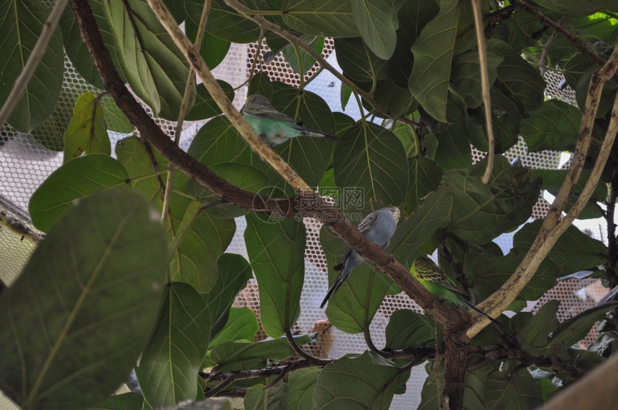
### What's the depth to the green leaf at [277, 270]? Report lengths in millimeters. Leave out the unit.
1100

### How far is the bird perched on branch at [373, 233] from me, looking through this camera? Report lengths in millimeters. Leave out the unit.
1121

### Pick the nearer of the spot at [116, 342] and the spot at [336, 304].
spot at [116, 342]

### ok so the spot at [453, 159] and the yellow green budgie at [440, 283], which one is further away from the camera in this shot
spot at [453, 159]

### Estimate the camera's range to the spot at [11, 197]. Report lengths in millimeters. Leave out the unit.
1187

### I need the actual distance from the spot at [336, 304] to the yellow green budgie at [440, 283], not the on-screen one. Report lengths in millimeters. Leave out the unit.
159

